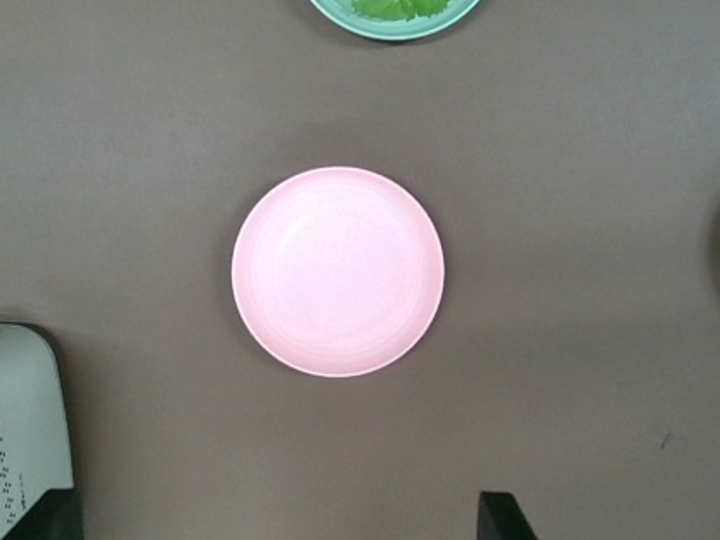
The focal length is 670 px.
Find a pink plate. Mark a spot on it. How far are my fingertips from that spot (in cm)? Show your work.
Where the fingertips would meet: pixel (280, 532), depth ~ 16.4 cm
Pink plate: pixel (338, 270), depth ~ 64.7 cm
Ahead = object depth - fingertip depth = 64.7 - 16.4 = 48.3 cm
Right of the fingertips ~ 2.6 cm
Down from the fingertips ~ -7.0 cm
Straight-line distance = sqrt(ahead**2 + right**2 + down**2) = sqrt(48.3**2 + 2.6**2 + (-7.0)**2) = 48.9 cm
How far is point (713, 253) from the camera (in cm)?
64.4
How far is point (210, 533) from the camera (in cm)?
68.9
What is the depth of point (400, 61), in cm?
62.4
